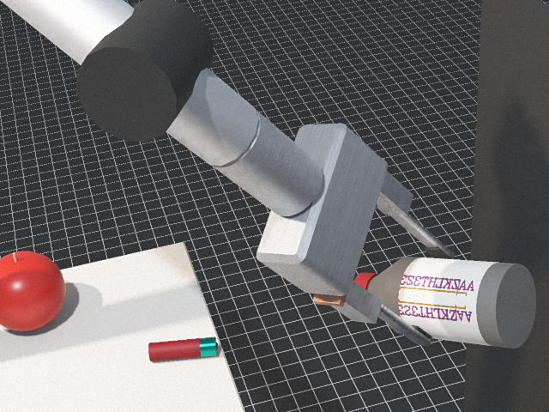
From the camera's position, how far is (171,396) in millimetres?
941

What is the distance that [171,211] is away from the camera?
2377mm

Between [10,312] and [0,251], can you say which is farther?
[0,251]

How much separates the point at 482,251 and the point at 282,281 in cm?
92.5

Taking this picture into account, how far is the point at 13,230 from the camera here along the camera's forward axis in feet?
7.75

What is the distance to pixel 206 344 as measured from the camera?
3.185ft

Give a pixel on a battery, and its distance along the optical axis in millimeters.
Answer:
(183,348), 970 millimeters

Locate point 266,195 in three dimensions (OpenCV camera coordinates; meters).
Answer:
(-0.005, -0.006, 0.599)

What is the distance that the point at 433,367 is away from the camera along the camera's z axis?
6.204 feet

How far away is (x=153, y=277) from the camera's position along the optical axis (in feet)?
3.57

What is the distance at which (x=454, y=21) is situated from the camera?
3100 millimetres

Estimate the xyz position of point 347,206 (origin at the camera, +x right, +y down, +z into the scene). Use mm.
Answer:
(46, 0, 636)

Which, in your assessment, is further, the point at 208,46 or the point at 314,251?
the point at 314,251

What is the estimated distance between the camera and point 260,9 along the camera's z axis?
3288mm

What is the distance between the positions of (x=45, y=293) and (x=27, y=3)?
502 millimetres

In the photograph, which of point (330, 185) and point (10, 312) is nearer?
point (330, 185)

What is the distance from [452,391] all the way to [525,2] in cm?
99.5

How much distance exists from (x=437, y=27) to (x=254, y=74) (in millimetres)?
602
